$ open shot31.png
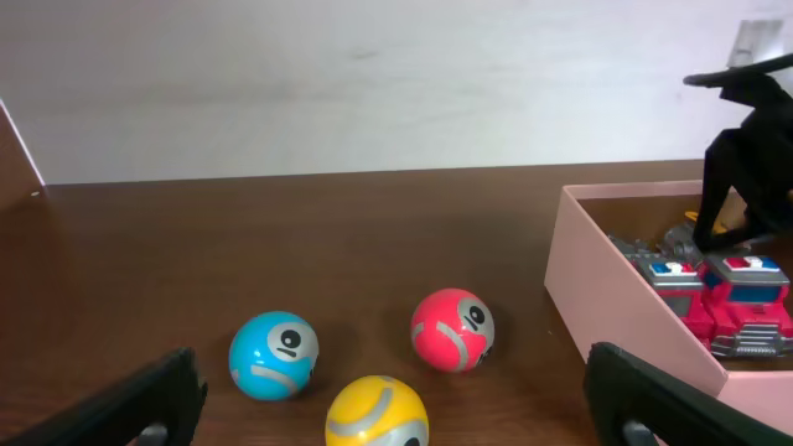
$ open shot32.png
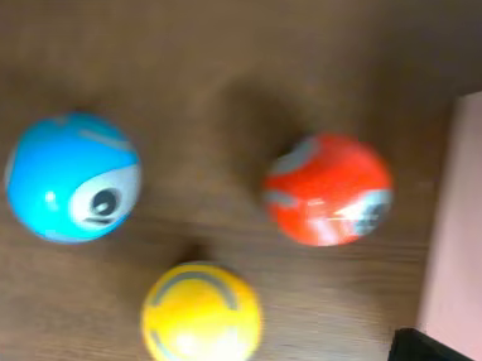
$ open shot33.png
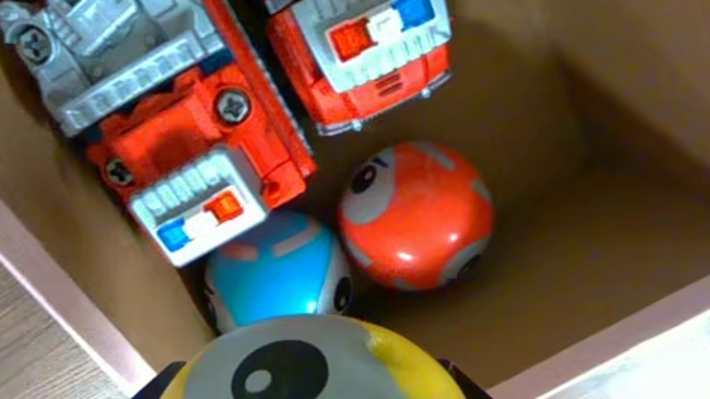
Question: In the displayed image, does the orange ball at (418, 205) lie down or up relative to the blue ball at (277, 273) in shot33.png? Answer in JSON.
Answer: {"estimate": "up"}

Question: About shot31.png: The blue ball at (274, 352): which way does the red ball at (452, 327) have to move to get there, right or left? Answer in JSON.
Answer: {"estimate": "left"}

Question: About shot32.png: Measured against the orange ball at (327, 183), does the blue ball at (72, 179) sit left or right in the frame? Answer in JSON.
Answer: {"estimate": "left"}

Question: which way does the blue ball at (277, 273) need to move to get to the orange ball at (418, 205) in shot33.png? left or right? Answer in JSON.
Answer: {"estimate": "right"}

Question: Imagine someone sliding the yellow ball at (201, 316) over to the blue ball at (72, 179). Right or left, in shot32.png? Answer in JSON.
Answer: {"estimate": "left"}

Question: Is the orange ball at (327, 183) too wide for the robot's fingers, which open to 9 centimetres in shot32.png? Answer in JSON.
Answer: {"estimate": false}

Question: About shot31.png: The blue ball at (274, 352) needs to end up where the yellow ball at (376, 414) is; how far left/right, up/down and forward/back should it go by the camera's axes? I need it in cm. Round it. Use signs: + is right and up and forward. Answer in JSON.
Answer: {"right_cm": 7, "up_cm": -2, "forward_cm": -4}

